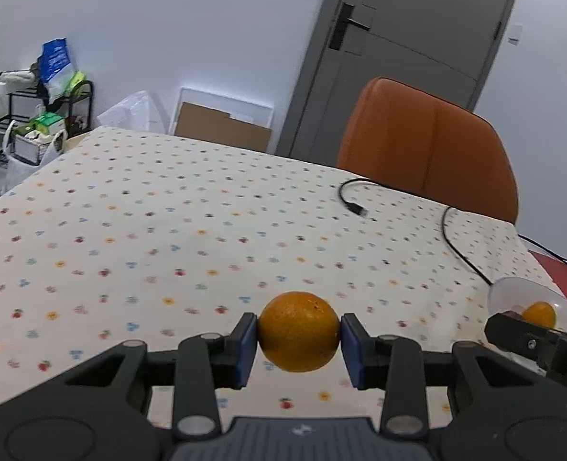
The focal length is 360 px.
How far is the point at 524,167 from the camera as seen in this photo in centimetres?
115.3

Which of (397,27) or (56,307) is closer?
(56,307)

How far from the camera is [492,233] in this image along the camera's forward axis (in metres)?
0.50

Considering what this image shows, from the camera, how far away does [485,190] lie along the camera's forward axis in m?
0.68

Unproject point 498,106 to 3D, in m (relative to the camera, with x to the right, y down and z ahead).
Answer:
(0.990, -0.585, 1.359)

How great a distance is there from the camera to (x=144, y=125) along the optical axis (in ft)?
4.65

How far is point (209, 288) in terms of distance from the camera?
0.25 m

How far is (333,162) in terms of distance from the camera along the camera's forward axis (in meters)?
1.74

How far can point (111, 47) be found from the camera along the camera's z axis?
142.5 centimetres

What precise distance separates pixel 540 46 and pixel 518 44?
173mm

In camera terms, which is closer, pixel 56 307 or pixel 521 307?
pixel 56 307

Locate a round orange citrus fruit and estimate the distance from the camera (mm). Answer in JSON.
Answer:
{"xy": [299, 331], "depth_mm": 132}

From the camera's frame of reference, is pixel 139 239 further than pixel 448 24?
No

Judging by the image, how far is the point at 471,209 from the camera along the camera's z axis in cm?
69.5

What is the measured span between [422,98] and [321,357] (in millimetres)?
654

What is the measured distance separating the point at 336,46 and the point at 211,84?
605mm

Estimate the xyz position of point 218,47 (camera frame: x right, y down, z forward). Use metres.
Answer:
(-0.305, -0.837, 1.465)

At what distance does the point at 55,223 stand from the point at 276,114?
1487mm
